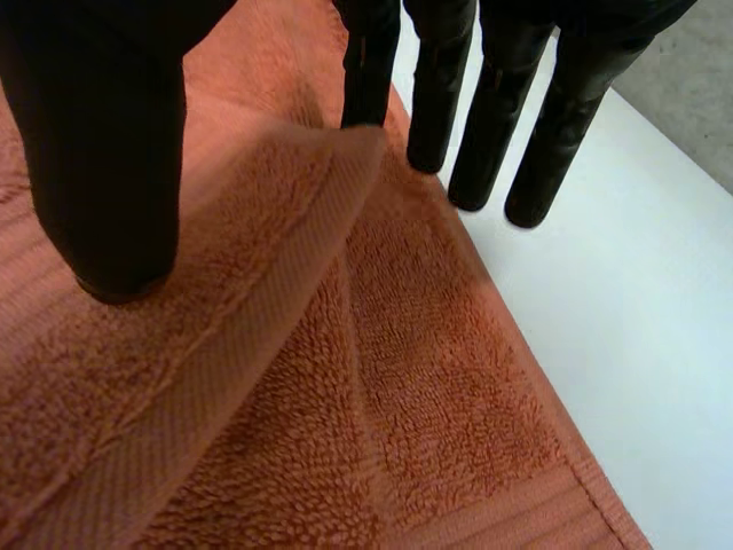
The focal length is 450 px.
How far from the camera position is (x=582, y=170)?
0.986 feet

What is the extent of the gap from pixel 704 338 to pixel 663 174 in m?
0.209

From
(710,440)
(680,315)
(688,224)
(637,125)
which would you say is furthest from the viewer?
(637,125)

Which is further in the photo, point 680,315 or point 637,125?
point 637,125

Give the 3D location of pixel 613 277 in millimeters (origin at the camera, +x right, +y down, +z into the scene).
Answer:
(129, 3, 231)

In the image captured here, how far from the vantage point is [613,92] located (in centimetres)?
50.2

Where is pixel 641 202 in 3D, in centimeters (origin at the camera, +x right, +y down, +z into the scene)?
(20.0, -4.9, 32.0)

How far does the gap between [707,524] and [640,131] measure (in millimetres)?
398

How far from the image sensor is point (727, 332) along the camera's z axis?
256 mm

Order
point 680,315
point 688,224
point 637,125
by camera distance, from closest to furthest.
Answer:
point 680,315 → point 688,224 → point 637,125

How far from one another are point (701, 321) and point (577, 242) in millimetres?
89

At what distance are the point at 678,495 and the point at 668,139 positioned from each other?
1.462ft

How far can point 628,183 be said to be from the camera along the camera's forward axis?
0.328m

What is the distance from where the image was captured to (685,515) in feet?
0.520

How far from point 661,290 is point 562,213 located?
7.0 cm

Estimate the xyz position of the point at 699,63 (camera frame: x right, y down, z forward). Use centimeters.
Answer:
(34.7, -21.4, 46.0)

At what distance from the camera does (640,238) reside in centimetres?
27.9

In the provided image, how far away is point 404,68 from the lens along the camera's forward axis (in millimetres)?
272

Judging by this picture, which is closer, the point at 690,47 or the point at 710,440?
the point at 710,440

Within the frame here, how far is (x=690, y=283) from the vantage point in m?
0.273

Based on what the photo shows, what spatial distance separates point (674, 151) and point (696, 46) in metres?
0.109

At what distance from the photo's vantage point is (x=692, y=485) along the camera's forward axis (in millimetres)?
170
